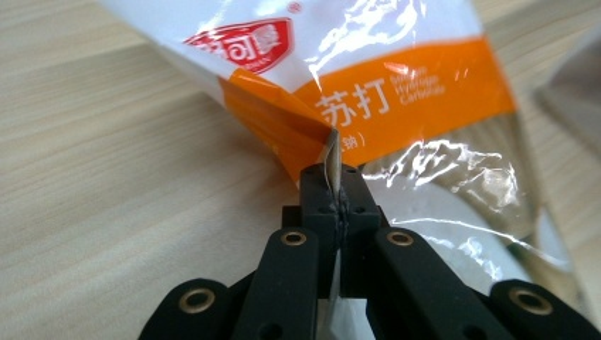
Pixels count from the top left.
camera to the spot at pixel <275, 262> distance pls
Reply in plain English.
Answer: The depth is 64mm.
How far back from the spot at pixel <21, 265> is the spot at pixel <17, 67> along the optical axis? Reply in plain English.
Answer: That's about 37mm.
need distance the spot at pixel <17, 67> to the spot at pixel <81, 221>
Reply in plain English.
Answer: 89mm
